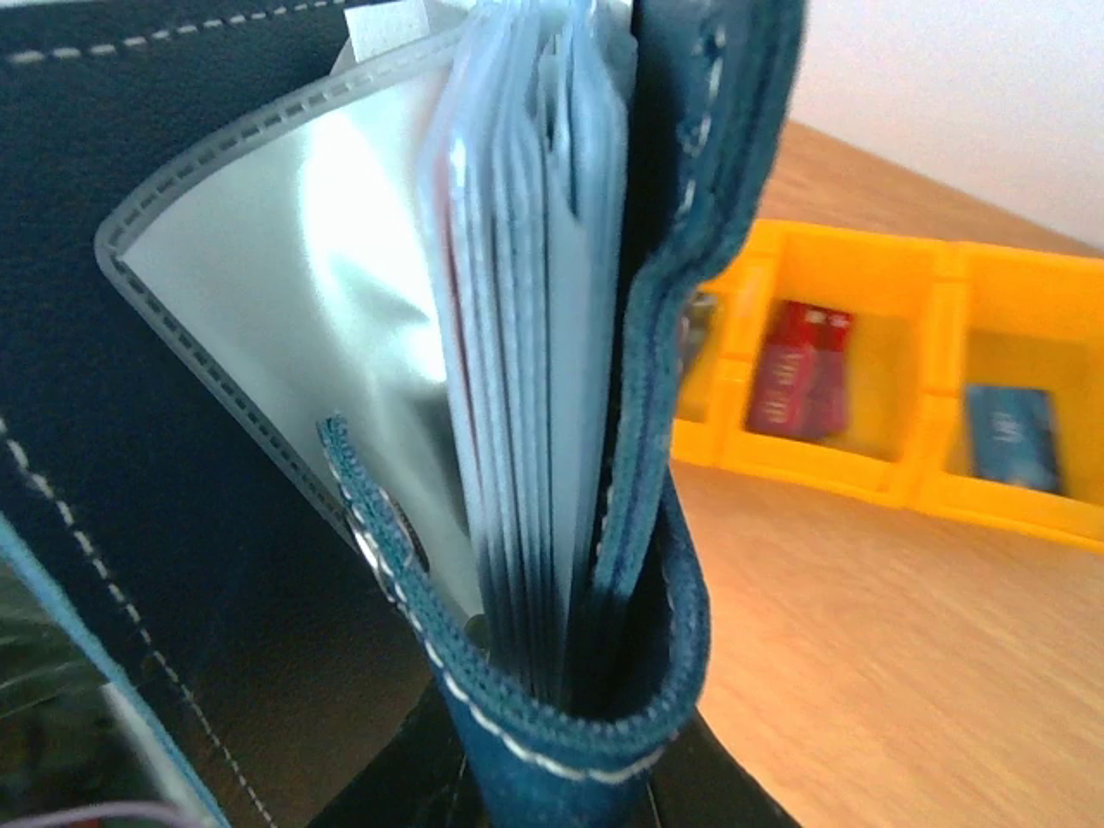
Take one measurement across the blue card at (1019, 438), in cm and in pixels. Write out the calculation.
Real size ≈ 5.2 cm
Opposite edges: (973, 442), (1054, 436)
Size in the image = √((1054 − 973)² + (442 − 436)²) = 81 px
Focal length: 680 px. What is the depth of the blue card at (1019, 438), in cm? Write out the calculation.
Depth = focal length × real size ÷ size in the image = 680 × 5.2 ÷ 81 = 43.7 cm
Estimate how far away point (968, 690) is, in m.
0.391
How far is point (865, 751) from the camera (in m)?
0.385
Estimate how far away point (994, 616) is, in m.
0.407
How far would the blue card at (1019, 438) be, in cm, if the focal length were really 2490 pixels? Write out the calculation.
Depth = focal length × real size ÷ size in the image = 2490 × 5.2 ÷ 81 = 159.9 cm
